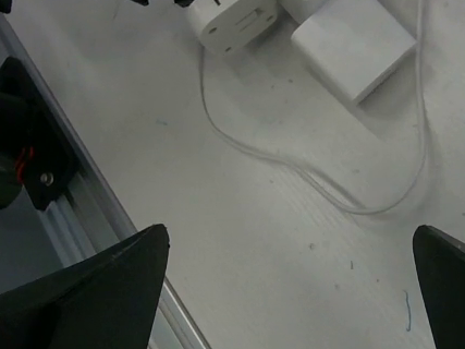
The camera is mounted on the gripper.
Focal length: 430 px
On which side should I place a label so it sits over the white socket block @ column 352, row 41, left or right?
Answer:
right
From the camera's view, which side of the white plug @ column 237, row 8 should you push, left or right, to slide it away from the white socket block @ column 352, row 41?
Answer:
right
